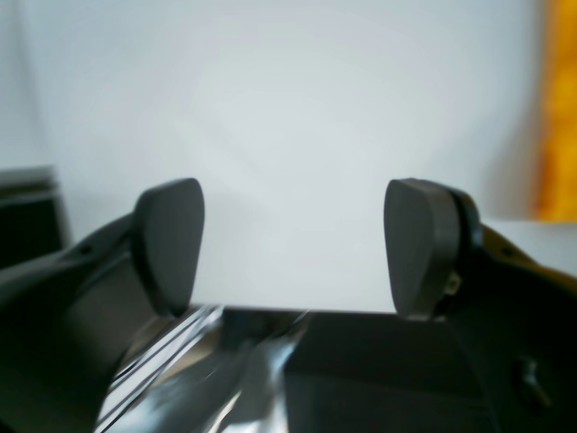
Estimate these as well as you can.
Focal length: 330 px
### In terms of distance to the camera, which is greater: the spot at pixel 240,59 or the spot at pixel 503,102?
spot at pixel 240,59

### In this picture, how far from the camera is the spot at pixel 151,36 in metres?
0.231

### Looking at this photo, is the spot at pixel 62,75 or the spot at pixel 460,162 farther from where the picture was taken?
spot at pixel 62,75

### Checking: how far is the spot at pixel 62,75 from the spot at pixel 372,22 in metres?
0.255

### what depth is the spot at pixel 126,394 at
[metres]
0.514

